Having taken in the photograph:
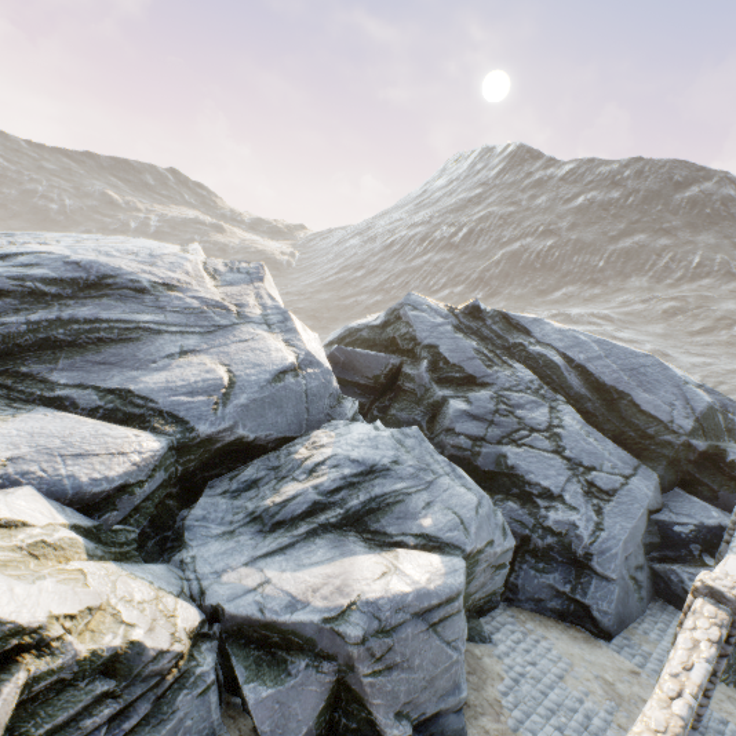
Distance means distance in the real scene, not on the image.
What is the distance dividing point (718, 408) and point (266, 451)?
17143mm

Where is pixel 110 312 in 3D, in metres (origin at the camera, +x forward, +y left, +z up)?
(12.05, 7.03, 1.51)

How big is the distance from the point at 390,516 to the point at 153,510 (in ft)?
16.5

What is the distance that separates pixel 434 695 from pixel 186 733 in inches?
150

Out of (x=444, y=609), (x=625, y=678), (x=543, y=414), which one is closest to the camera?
(x=444, y=609)

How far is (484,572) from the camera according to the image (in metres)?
9.65

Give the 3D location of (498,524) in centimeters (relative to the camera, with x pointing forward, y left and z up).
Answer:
(1008, -299, -361)

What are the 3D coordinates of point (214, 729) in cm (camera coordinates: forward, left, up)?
(652, 231, -546)

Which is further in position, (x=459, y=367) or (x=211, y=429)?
(x=459, y=367)

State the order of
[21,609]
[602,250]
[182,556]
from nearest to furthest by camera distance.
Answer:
[21,609]
[182,556]
[602,250]

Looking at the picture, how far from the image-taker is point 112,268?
13.1 meters

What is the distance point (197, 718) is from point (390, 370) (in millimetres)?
11926

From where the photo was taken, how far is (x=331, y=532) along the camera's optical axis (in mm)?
8891

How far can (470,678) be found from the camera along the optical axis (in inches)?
336

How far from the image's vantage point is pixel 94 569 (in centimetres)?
625

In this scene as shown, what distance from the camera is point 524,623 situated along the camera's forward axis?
1044cm

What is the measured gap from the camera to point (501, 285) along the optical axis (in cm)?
7814

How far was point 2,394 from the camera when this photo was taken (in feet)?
31.8

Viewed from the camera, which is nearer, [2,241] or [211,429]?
[211,429]

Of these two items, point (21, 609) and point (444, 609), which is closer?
point (21, 609)

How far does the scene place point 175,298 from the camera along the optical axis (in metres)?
13.5

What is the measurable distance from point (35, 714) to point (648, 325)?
65.3 m

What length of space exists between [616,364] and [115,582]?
655 inches
